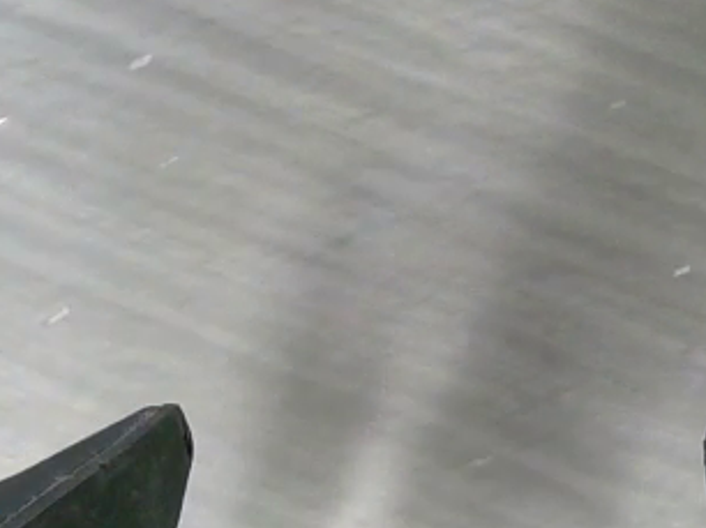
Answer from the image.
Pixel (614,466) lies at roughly 22.4 cm from the camera.
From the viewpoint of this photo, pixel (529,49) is 23.7 cm away.
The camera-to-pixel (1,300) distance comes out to 25.1 cm.
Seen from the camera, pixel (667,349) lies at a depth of 22.5 cm.
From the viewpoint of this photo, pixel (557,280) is 23.1 cm away.
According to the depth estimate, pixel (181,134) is 24.8 cm from the camera.
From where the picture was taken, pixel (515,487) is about 22.7 cm away.
